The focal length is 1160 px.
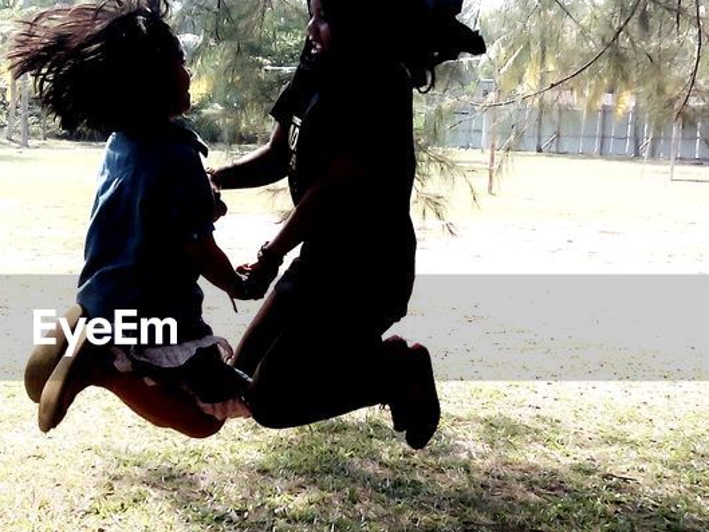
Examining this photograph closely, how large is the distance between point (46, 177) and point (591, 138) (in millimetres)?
24167

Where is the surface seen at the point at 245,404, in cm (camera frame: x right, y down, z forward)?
(-27, 34, 280)

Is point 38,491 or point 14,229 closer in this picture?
point 38,491

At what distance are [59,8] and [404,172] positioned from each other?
1.00 m

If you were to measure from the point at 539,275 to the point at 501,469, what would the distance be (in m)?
6.50

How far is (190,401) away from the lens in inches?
112

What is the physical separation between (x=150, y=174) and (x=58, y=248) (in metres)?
10.3

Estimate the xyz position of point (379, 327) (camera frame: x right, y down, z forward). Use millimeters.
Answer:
(61, 155, 2899)

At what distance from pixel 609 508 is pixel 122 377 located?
10.5 feet

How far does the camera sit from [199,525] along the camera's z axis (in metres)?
4.91

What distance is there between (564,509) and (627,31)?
217cm

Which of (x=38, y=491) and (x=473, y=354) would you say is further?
(x=473, y=354)

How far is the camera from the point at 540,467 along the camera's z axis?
6022 mm

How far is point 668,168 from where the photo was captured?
3469 centimetres

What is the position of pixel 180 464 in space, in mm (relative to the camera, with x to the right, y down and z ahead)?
(-878, 999, 5729)

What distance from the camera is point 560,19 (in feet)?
18.0

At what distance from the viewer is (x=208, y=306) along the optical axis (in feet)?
33.4

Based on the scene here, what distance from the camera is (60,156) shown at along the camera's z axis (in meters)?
36.1

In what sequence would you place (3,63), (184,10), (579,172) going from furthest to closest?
(579,172) → (184,10) → (3,63)

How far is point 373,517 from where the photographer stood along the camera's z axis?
202 inches

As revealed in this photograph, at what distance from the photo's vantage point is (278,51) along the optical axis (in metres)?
5.10

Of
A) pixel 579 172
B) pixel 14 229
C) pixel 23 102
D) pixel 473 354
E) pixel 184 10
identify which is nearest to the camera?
pixel 23 102
